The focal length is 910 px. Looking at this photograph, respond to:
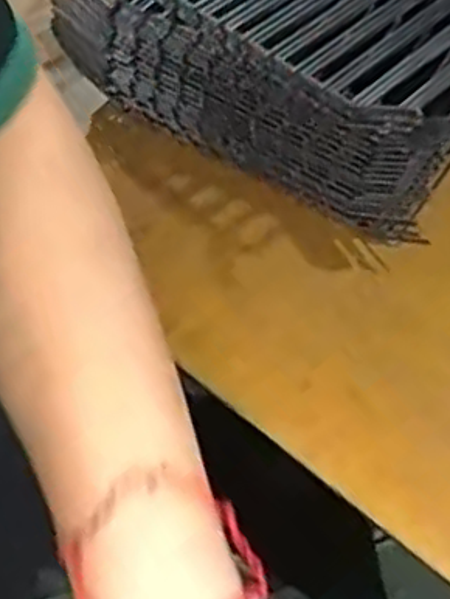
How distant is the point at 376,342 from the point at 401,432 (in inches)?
2.43

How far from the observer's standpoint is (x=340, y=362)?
57.4 centimetres

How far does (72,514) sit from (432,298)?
0.393 meters

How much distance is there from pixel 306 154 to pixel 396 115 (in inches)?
4.38

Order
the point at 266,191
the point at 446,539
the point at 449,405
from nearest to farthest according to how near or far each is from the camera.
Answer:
the point at 446,539, the point at 449,405, the point at 266,191

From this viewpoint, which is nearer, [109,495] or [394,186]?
[109,495]

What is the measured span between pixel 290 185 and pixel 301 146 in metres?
0.040

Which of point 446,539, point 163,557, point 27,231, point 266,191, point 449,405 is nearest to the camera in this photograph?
point 163,557

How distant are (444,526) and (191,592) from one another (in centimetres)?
29.5

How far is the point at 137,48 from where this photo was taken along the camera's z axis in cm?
62.4

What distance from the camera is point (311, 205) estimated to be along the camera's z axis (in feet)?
2.080

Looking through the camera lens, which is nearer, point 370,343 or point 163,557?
point 163,557

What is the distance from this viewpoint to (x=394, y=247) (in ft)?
2.030

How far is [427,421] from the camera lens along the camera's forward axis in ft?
1.826

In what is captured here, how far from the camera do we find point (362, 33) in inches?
23.66

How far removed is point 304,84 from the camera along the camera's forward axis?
1.747 ft

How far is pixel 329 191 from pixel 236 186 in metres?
0.074

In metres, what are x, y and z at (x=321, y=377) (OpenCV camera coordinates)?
(0.059, 0.048, 0.566)

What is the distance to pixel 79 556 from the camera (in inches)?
10.32

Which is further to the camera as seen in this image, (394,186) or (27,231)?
(394,186)

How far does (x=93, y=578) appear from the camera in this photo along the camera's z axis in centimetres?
25.8

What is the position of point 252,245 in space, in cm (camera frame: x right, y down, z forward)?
(1.8, -3.7, 62.6)

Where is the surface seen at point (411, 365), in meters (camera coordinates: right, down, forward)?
(0.115, 0.040, 0.578)
